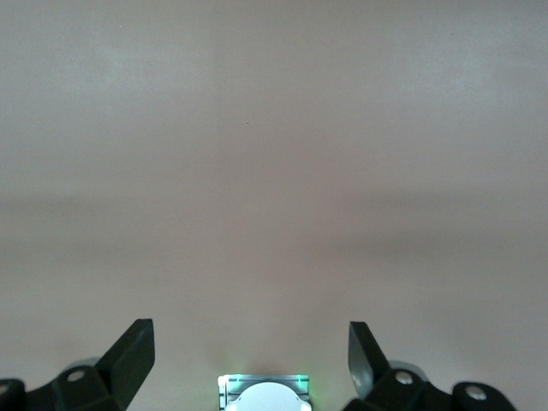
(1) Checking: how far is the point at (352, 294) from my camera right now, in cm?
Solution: 66 cm.
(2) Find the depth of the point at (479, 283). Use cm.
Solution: 66 cm.
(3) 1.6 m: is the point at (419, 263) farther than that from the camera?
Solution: No.
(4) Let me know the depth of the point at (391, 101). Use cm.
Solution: 56 cm.
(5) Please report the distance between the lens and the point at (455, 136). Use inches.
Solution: 23 in.
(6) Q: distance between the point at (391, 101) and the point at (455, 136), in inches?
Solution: 5 in.
